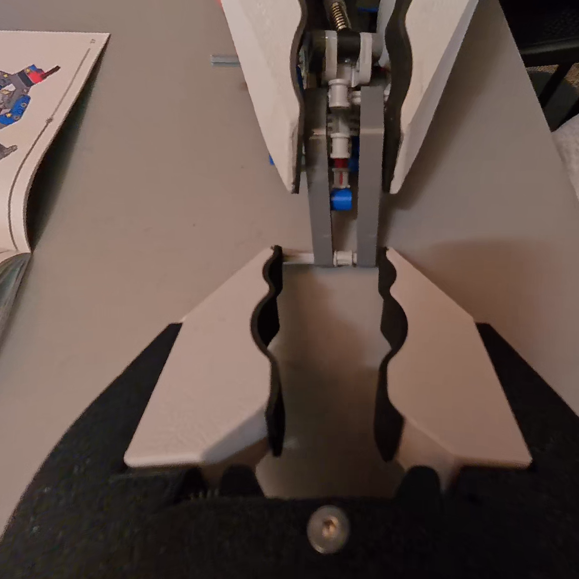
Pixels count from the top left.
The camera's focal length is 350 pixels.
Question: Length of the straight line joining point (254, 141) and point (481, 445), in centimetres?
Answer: Best guess: 16.5 cm.

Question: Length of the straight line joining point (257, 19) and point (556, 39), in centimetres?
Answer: Best guess: 22.0 cm.

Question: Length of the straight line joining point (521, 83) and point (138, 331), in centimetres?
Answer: Best guess: 21.6 cm.

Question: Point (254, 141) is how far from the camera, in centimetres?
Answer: About 17.9 cm.

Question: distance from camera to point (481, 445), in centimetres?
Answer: About 6.1 cm from the camera.

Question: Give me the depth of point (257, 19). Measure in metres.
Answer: Depth: 0.098 m.

